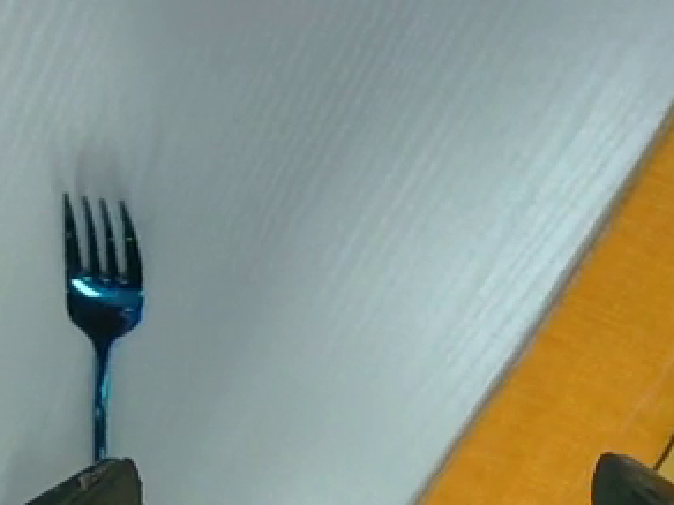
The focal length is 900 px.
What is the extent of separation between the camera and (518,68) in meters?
0.258

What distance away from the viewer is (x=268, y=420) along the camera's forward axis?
30.4cm

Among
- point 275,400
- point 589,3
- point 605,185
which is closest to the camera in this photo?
point 589,3

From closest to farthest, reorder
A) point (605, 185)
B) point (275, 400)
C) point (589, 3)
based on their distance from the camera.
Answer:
point (589, 3) < point (605, 185) < point (275, 400)

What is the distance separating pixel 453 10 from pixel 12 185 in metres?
0.135

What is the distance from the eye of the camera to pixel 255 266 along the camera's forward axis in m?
0.281

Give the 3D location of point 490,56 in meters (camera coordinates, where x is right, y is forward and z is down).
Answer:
(0.043, 0.257, -0.054)

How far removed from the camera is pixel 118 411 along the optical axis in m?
0.301

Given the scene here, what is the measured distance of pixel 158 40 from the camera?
0.253 m

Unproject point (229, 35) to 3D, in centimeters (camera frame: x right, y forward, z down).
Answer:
(-2.9, 25.3, -5.8)

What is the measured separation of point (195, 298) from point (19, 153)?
2.60 inches

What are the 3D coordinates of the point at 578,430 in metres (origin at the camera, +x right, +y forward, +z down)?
(0.084, 0.308, 0.062)

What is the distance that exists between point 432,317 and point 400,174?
0.161 ft

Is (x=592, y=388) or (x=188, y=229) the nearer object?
(x=188, y=229)

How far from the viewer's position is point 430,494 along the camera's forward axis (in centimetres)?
31.8

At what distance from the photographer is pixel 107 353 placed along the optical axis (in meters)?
0.291

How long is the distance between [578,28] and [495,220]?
0.059m

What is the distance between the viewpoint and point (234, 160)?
0.875 ft

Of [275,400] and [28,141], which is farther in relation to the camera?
[275,400]

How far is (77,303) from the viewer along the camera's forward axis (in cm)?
28.3

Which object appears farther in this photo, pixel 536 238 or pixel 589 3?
pixel 536 238

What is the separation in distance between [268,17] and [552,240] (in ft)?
0.352

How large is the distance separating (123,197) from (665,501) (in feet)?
0.642
